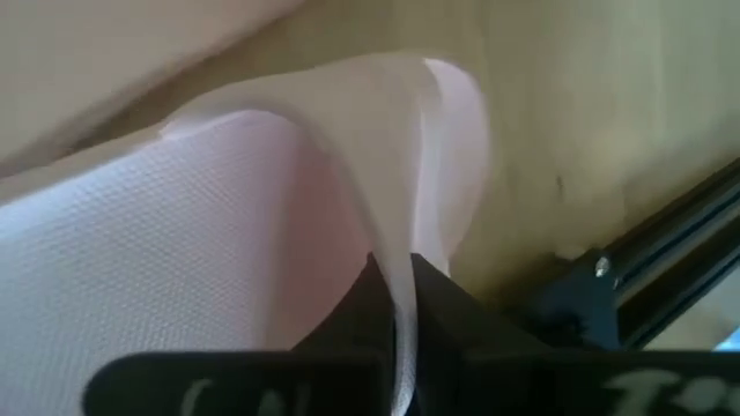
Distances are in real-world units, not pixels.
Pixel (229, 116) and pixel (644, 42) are 9 inches apart.
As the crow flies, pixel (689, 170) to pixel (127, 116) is 13 inches.
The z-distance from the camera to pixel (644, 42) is 8 inches.
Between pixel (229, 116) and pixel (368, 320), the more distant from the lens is pixel (229, 116).
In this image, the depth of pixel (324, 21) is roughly 5 inches.
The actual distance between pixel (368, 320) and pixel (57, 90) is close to 5 inches.
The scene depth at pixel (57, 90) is 4 inches.
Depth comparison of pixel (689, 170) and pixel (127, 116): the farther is pixel (689, 170).
